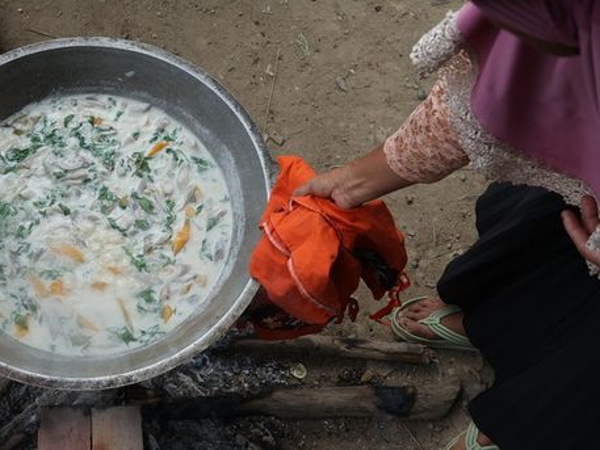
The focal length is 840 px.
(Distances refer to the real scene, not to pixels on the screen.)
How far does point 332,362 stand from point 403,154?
3.88 ft

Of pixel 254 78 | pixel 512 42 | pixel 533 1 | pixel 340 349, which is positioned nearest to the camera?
pixel 533 1

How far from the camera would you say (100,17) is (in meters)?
3.46

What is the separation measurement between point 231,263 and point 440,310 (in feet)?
2.98

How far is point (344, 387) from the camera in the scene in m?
2.71

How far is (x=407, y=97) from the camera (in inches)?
135

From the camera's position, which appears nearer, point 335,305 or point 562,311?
point 335,305

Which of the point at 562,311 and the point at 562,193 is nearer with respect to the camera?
the point at 562,193

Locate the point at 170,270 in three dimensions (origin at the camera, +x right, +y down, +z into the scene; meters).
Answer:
(-0.37, 0.13, 2.32)

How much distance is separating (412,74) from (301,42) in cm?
48

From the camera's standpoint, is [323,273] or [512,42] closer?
[512,42]

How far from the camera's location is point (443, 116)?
1782 millimetres

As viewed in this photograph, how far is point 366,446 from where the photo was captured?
279cm

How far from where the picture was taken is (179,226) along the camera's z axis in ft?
7.82

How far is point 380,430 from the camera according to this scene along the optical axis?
111 inches

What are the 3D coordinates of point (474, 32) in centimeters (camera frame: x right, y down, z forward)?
(33, -37, 164)

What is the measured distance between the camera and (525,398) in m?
2.32

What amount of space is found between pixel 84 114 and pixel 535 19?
161cm

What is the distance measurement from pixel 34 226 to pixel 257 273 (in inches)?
31.4

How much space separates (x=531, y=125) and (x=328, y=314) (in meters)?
0.61

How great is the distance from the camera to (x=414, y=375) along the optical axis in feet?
9.40

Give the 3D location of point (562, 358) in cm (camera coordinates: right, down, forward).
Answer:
(65, 33, 222)

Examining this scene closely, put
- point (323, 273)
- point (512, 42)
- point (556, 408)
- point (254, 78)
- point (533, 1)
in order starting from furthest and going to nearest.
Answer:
point (254, 78) → point (556, 408) → point (323, 273) → point (512, 42) → point (533, 1)
